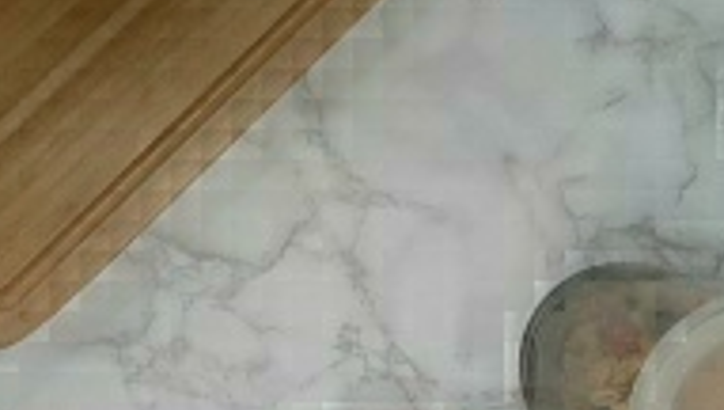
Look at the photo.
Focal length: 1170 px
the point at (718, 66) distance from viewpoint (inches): 21.8
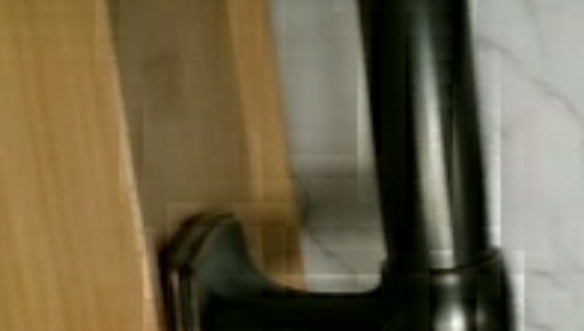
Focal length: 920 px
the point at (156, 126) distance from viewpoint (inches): 6.7
